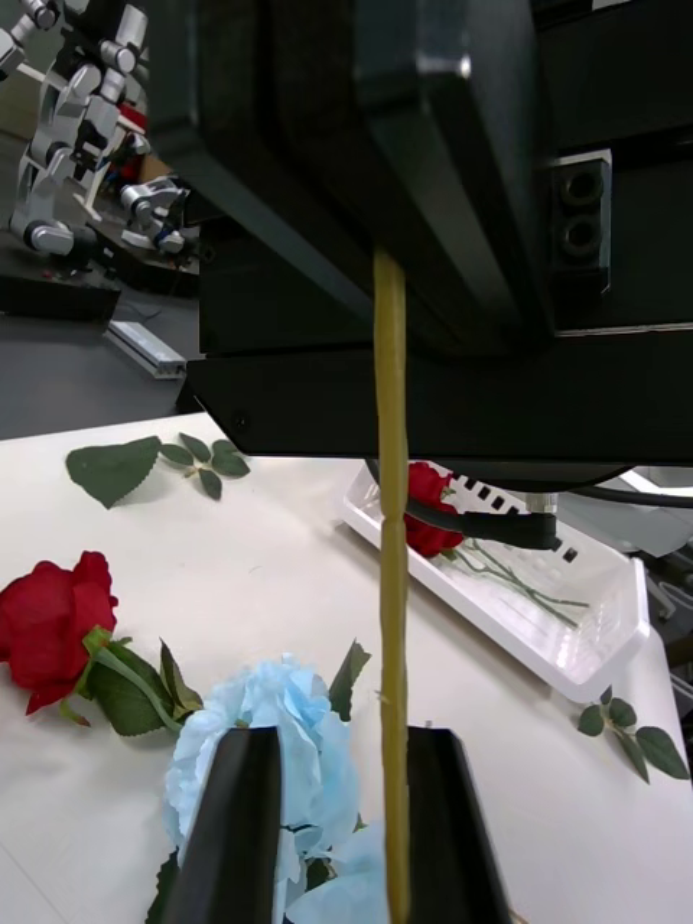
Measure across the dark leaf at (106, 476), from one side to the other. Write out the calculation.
Actual span ≈ 6.7 cm
Edge pixels: (75, 482), (150, 469)
Apparent span = √((150 - 75)² + (482 - 469)²) = 76 px
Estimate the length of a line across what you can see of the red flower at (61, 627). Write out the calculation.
Actual span ≈ 6.5 cm
Edge pixels: (33, 571), (83, 670)
Apparent span = √((83 - 33)² + (670 - 571)²) = 111 px
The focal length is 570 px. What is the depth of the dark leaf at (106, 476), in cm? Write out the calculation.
Depth = focal length · actual span / apparent span = 570 · 6.7 / 76 = 50.2 cm
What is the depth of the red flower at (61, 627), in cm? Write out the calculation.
Depth = focal length · actual span / apparent span = 570 · 6.5 / 111 = 33.4 cm
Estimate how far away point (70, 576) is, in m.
0.34
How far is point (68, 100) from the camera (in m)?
2.36
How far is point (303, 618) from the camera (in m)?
0.51
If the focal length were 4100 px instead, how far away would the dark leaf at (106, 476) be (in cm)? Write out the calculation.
Depth = focal length · actual span / apparent span = 4100 · 6.7 / 76 = 361.4 cm
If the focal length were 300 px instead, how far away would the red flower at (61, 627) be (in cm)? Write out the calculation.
Depth = focal length · actual span / apparent span = 300 · 6.5 / 111 = 17.6 cm
